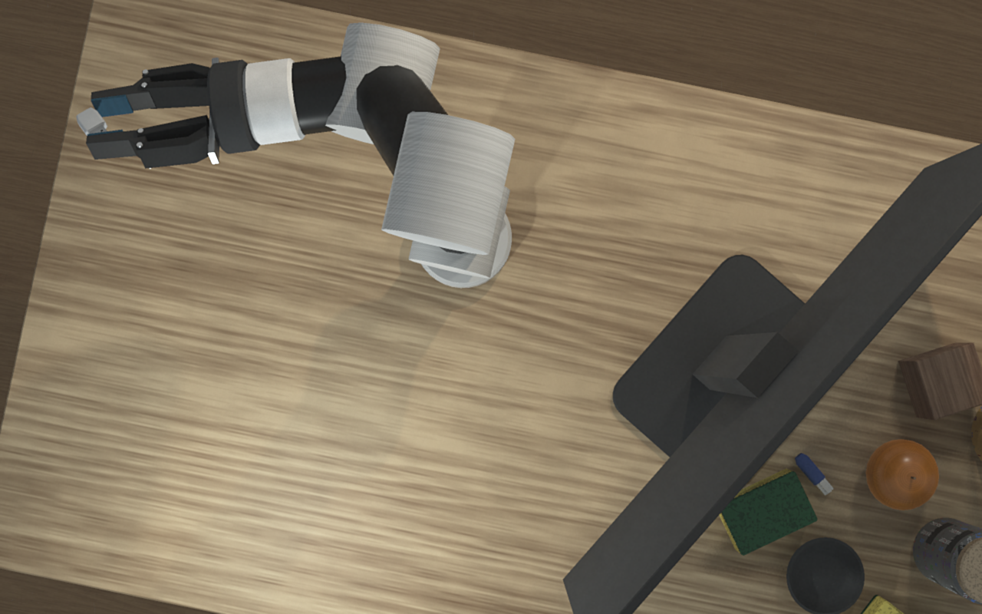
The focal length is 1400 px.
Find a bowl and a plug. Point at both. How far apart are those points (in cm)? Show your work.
Bowl: at (825, 576), depth ≈ 150.1 cm
Plug: at (813, 473), depth ≈ 149.6 cm
Gap across the image ≈ 11.2 cm
Depth gap = 150.1 - 149.6 = 0.5 cm
Straight-line distance = √(gap across the image² + depth gap²) = √(11.2² + 0.5²) = 11.2 cm
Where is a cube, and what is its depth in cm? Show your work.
Pixel: (944, 380)
Edge pixels: (935, 349), (955, 413)
Size in the image = √((955 - 935)² + (413 - 349)²) = 67 px
Actual size ≈ 6.9 cm
Distance from the camera = focal length × actual size / size in the image = 1400 × 6.9 / 67 = 144.2 cm
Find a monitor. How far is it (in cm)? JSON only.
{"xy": [757, 377], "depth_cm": 123.2}
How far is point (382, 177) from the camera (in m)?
1.519
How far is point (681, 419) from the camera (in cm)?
150.1
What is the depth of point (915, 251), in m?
1.136
